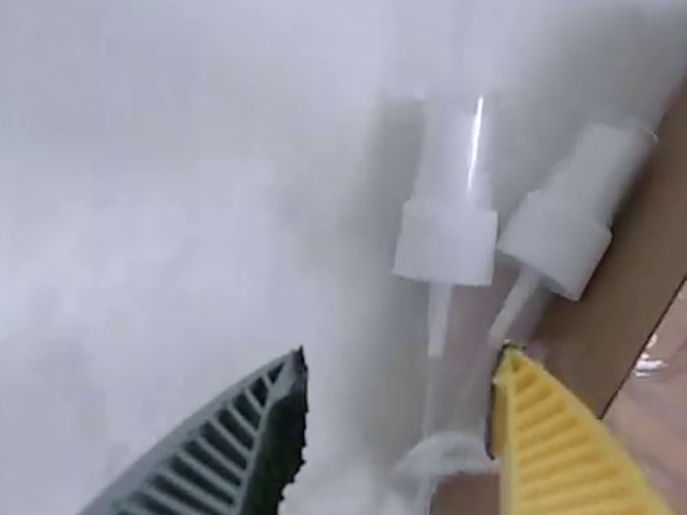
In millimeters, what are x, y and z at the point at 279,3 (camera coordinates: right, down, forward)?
(-15, -62, 177)

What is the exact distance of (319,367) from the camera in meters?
0.182

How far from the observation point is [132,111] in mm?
174

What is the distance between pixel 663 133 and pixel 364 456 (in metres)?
0.113

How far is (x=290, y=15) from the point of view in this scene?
17.7cm

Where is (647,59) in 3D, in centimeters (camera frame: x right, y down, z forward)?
(8.1, -5.2, 19.0)

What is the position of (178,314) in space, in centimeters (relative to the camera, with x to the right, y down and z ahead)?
(-4.0, 1.4, 17.7)

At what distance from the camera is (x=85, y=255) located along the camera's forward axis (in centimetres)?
17.4

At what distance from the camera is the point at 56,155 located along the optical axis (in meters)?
0.172

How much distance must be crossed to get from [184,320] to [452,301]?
0.068m

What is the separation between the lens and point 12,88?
6.70 inches

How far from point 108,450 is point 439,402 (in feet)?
0.273

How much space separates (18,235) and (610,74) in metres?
0.154

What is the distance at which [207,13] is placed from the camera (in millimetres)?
175

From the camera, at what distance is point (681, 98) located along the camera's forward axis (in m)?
0.185

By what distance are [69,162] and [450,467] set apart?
0.121m

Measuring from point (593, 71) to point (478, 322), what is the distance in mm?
73

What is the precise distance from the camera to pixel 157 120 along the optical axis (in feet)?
0.572
